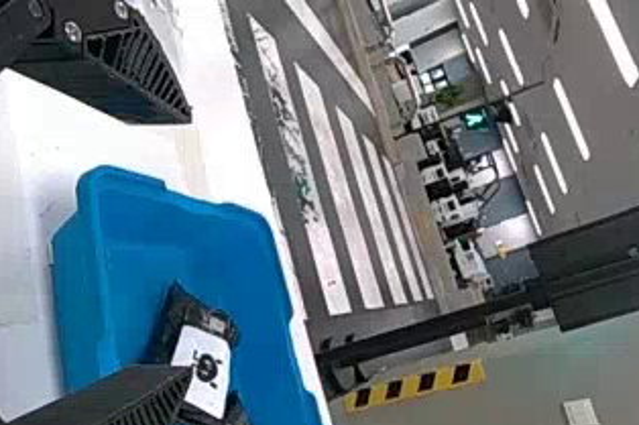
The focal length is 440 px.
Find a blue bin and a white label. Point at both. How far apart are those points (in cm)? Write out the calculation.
Blue bin: pixel (145, 238), depth ≈ 40.9 cm
White label: pixel (202, 352), depth ≈ 36.1 cm
Gap across the image ≈ 11.7 cm
Depth gap = 40.9 − 36.1 = 4.8 cm
Distance = √(gap across the image² + depth gap²) = √(11.7² + 4.8²) = 12.6 cm
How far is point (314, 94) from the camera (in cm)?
410.3
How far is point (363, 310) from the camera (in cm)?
335.1
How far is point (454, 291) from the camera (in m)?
7.383
